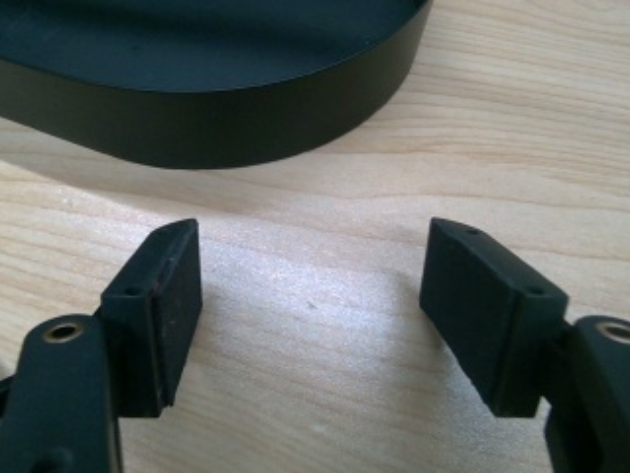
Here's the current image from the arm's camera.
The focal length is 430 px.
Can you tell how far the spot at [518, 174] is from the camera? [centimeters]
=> 13 cm
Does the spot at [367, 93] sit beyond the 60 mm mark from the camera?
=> yes
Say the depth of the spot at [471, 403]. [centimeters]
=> 10 cm
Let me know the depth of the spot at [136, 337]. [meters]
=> 0.06 m
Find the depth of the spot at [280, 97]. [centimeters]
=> 11 cm
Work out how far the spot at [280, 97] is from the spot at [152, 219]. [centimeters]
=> 5 cm
